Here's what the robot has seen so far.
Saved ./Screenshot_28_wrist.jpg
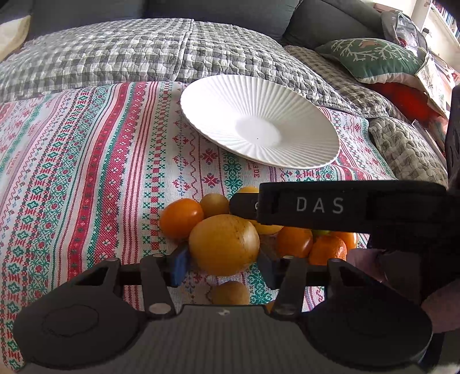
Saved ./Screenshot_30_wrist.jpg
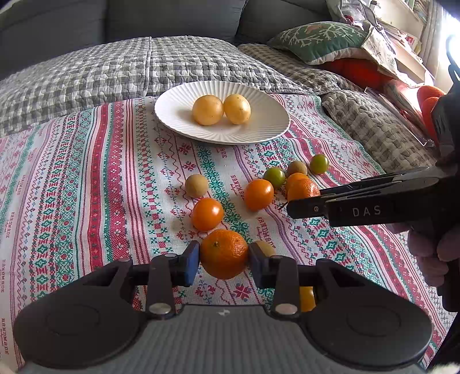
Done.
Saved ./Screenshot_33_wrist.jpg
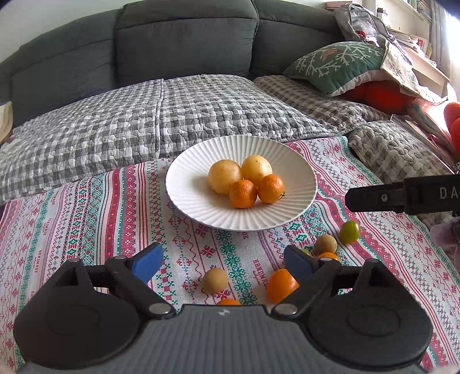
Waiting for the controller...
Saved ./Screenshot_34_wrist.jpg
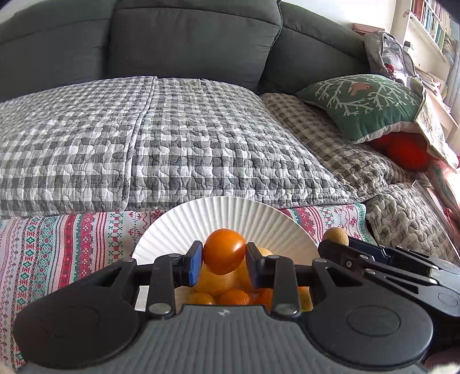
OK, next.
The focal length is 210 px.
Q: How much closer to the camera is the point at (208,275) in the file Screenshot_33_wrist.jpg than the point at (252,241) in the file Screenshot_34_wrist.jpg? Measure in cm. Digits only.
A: 5.3
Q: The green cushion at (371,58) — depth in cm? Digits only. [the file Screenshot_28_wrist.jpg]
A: 38.9
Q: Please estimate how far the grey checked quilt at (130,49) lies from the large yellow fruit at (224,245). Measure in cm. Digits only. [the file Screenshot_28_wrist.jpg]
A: 36.9
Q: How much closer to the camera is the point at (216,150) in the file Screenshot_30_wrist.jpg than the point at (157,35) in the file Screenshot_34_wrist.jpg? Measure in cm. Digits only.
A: 24.4
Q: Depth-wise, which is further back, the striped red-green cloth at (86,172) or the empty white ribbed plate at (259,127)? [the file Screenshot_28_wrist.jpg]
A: empty white ribbed plate
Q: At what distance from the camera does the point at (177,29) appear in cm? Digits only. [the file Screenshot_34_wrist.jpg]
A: 52.9
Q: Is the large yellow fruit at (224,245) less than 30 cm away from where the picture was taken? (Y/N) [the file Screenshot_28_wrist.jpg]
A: Y
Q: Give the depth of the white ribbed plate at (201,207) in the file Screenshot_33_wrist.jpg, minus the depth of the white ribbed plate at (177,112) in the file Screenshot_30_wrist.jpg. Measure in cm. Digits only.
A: -4.8
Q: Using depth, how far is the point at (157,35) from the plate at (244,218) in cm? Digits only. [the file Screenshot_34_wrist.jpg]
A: 66.0
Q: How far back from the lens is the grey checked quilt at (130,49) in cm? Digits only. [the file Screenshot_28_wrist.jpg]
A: 28.5
